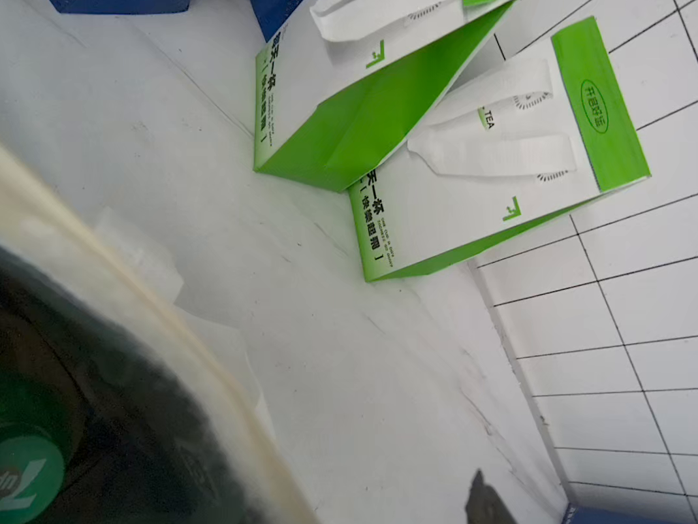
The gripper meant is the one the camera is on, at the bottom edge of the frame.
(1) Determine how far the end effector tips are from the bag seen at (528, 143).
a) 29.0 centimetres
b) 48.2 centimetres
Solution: a
